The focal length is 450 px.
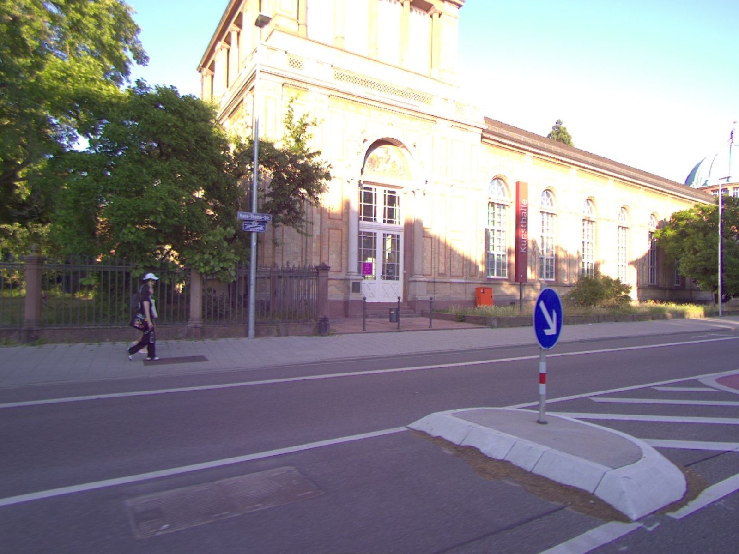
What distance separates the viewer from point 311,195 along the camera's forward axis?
1608 centimetres

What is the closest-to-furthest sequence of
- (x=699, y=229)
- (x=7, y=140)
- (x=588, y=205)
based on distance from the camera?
1. (x=7, y=140)
2. (x=588, y=205)
3. (x=699, y=229)

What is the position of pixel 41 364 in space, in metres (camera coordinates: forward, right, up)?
(8.24, -6.14, -1.56)

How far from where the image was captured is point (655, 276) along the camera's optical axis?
39261 millimetres

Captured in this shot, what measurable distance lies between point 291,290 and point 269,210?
109 inches

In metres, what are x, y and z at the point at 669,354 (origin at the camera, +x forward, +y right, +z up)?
(11.11, 7.09, -1.77)

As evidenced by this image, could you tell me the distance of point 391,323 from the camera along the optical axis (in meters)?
15.9

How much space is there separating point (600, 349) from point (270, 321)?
883 centimetres

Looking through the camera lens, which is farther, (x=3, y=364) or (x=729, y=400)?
(x=3, y=364)

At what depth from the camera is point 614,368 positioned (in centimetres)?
909

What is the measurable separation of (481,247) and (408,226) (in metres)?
5.87

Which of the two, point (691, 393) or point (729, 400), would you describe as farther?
point (691, 393)

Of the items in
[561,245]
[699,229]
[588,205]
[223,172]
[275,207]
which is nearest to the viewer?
[223,172]

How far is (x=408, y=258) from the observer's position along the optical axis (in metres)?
21.8

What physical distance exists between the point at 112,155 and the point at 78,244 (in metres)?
2.44

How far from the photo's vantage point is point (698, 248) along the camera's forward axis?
1335 inches

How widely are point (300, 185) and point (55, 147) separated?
723 centimetres

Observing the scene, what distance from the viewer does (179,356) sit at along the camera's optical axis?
31.4ft

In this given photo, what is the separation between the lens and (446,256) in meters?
23.1

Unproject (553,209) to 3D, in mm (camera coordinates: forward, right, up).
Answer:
(30350, 11982, 4262)

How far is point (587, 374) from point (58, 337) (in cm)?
1162

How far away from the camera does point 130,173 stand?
10.5 metres

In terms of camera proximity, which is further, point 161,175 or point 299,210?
point 299,210
